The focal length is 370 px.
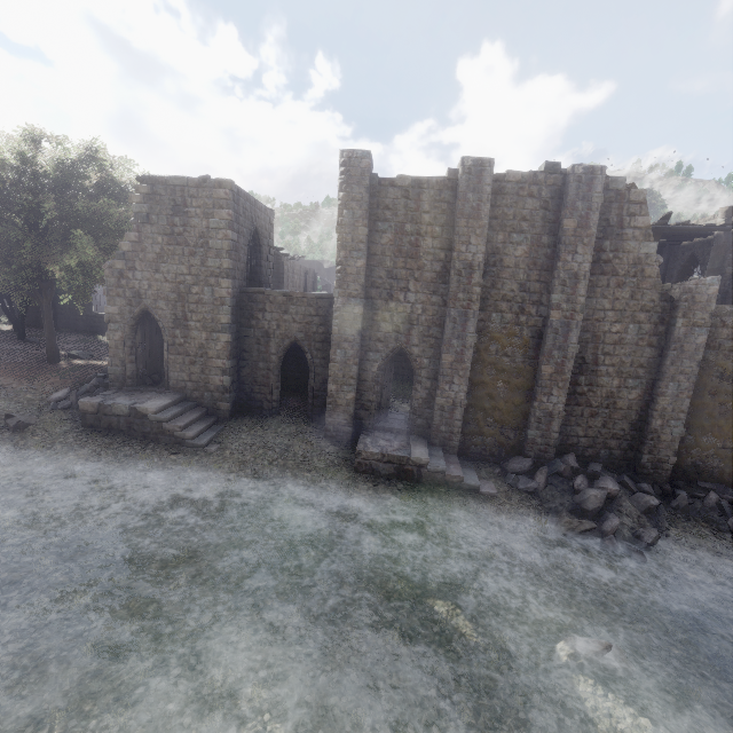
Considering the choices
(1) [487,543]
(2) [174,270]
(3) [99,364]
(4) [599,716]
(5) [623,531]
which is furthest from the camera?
(3) [99,364]

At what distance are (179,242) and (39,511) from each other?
11421 millimetres

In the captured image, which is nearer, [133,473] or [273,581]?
[273,581]

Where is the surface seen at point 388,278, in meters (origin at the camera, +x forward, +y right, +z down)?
(16.25, 0.99, -3.88)

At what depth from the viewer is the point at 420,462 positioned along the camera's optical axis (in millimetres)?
15102

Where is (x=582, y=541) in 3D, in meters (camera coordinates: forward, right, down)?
(13.52, 7.97, 6.44)

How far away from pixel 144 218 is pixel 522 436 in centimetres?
1966

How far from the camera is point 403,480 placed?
15.4m

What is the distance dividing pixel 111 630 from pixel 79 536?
12.6 ft

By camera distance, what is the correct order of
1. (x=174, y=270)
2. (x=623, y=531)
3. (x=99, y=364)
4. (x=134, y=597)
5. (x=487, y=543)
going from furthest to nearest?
(x=99, y=364), (x=174, y=270), (x=623, y=531), (x=487, y=543), (x=134, y=597)

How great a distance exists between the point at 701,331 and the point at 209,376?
2146cm

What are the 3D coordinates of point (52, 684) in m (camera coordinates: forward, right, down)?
(7.34, -6.29, 6.36)

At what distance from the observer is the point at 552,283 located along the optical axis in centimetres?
1544

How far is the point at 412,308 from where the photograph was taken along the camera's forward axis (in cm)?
1638

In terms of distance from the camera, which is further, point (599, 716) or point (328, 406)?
point (328, 406)

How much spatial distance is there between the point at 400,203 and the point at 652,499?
15805mm

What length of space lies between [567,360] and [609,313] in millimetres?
2642

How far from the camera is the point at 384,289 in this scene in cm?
1636

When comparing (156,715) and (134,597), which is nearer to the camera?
(156,715)

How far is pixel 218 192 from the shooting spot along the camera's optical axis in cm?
1588

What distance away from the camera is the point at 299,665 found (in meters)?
8.26

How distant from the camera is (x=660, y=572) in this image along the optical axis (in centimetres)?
1255

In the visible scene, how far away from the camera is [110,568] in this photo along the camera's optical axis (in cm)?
1011
